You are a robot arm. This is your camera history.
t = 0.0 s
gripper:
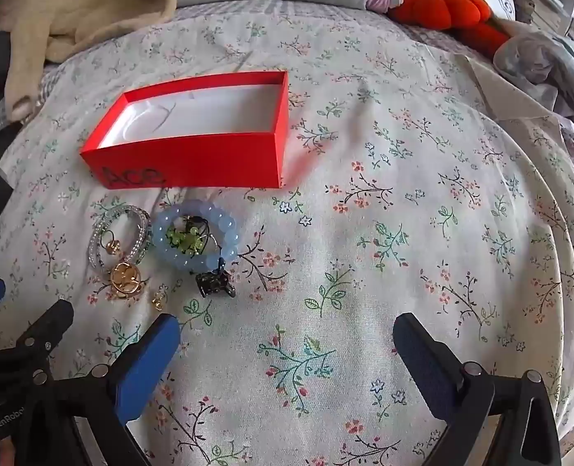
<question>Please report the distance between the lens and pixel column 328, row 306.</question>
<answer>6 in.</answer>
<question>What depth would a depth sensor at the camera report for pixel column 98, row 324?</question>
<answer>6 in.</answer>
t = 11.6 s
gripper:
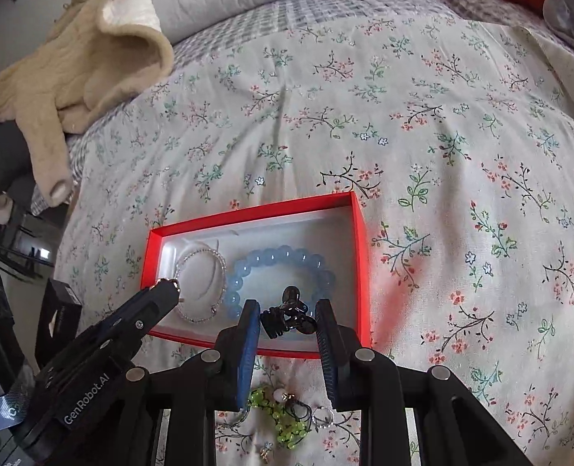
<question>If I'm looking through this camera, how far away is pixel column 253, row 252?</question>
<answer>7 in.</answer>
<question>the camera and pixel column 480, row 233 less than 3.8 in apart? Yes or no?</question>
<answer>No.</answer>
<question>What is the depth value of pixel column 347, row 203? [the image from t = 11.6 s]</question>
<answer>6 in.</answer>
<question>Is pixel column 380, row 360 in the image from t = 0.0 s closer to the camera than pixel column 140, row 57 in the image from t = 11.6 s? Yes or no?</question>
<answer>Yes.</answer>
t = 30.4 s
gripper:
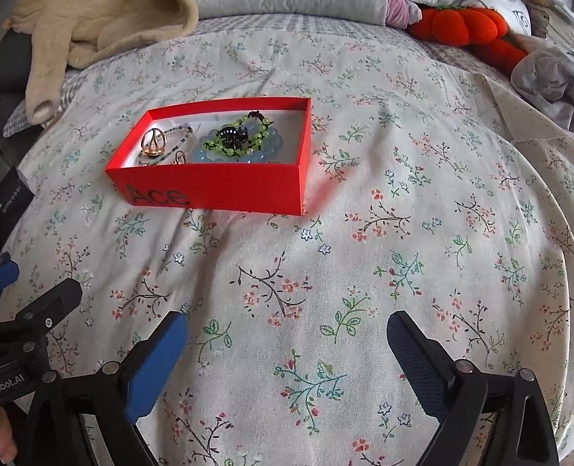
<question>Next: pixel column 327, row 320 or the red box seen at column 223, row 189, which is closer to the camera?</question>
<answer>Pixel column 327, row 320.</answer>
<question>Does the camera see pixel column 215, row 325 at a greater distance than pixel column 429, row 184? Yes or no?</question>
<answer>No.</answer>
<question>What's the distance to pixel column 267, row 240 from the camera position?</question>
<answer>8 in.</answer>
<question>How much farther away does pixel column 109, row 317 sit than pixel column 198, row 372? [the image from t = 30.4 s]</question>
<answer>1 in.</answer>
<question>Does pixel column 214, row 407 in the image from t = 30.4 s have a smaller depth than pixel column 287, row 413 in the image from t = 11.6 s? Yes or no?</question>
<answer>Yes.</answer>
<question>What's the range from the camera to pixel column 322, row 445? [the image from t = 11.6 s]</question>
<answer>5 in.</answer>
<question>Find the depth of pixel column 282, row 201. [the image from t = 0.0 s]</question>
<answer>8 in.</answer>
